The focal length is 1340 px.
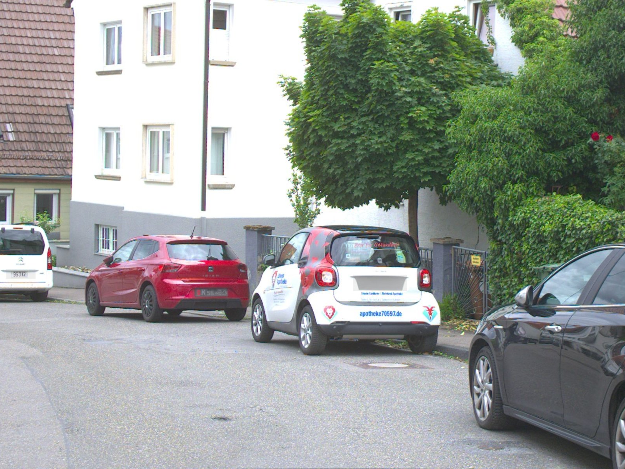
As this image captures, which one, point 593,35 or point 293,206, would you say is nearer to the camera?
point 593,35

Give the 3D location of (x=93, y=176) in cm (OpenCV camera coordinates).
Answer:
(-622, -162, 3813)

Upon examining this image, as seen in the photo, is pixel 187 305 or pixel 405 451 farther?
pixel 187 305

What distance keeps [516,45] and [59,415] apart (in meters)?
14.1

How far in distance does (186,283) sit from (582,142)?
7004mm

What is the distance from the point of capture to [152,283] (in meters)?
22.1

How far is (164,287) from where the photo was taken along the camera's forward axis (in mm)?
21841

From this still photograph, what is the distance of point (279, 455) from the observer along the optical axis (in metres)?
8.69

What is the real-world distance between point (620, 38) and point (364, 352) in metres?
5.46

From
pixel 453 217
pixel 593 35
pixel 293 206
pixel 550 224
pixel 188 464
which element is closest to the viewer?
pixel 188 464

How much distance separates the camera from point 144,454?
28.4ft

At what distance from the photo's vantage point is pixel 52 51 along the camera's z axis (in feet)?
145

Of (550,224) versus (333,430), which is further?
(550,224)

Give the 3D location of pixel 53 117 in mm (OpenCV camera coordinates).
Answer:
(-8261, -3720, 42767)

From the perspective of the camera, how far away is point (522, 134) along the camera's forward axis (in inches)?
696

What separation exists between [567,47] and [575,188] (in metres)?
3.93

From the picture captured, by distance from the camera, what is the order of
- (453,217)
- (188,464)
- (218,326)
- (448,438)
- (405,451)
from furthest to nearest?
(453,217) → (218,326) → (448,438) → (405,451) → (188,464)

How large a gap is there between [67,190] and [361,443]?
33958 mm

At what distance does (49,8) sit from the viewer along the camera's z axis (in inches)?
1769

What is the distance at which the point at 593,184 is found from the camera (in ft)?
60.3

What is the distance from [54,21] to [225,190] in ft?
53.0

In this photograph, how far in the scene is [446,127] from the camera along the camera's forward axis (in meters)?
20.8

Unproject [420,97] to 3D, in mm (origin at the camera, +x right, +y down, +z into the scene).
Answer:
(1684, -2124, 20809)
